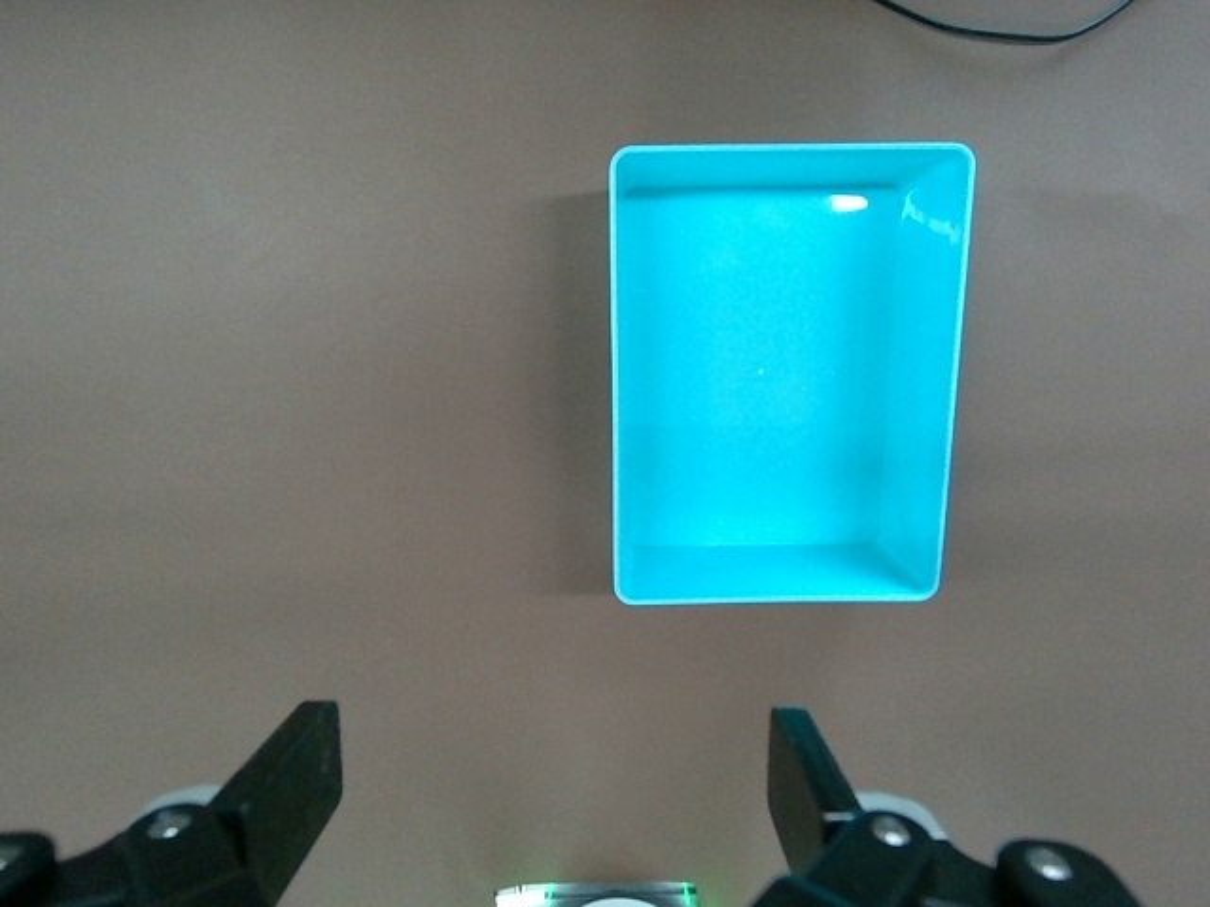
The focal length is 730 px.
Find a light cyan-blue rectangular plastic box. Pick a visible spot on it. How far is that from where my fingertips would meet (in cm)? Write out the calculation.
Where the fingertips would meet: pixel (561, 722), depth ≈ 16.4 cm
Light cyan-blue rectangular plastic box: pixel (791, 274), depth ≈ 59.0 cm
Forward = object depth - fingertip depth = 59.0 - 16.4 = 42.6 cm
Right of the fingertips ≈ 15.8 cm
Down from the fingertips ≈ -20.6 cm
Straight-line distance = sqrt(forward^2 + right^2 + down^2) = sqrt(42.6^2 + 15.8^2 + (-20.6)^2) = 49.9 cm
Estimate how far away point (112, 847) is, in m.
0.103
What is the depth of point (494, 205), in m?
0.580
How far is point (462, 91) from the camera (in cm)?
56.2
